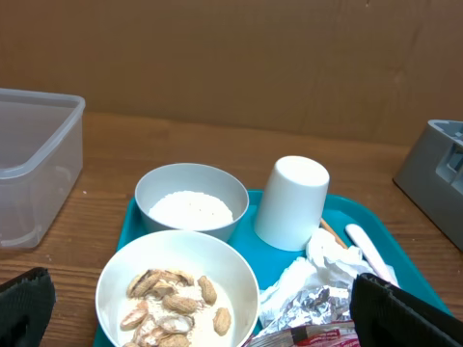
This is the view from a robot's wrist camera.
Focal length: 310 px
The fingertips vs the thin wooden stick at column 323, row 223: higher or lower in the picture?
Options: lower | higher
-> lower
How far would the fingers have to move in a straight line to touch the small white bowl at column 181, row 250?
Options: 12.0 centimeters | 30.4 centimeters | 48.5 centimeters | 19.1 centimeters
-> 19.1 centimeters
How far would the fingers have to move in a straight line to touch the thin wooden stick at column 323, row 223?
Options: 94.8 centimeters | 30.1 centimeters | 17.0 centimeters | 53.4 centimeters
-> 30.1 centimeters
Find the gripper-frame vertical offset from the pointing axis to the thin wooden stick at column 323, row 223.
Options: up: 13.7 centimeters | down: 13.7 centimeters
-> down: 13.7 centimeters
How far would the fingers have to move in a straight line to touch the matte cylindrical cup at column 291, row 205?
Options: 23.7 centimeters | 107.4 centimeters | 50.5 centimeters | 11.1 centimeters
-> 23.7 centimeters
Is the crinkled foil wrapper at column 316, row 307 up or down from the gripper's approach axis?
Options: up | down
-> down
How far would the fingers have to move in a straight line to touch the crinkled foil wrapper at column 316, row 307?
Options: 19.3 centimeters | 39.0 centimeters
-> 19.3 centimeters
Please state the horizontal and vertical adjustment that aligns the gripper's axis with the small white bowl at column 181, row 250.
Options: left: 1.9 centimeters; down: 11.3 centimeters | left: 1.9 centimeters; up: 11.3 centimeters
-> left: 1.9 centimeters; down: 11.3 centimeters
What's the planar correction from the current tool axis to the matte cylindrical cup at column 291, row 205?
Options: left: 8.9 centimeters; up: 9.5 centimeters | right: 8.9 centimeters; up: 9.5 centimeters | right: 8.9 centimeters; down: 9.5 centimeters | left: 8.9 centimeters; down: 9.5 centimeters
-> right: 8.9 centimeters; down: 9.5 centimeters
